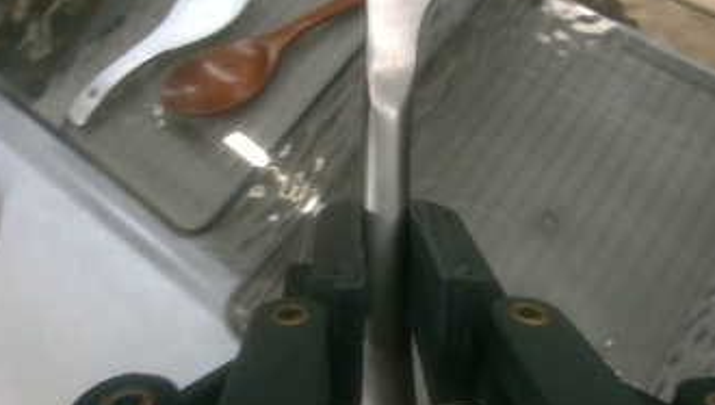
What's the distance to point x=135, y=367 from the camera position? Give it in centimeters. Depth: 22.0 centimeters.
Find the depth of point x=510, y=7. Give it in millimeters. The camera is 286 millimeters from point x=510, y=7.
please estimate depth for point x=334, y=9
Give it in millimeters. I'd estimate 276 millimeters.
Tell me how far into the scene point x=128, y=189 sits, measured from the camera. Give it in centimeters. Maybe 25.2 centimeters.
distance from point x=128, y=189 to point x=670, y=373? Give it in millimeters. approx 276 millimeters
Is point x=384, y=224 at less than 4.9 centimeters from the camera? no
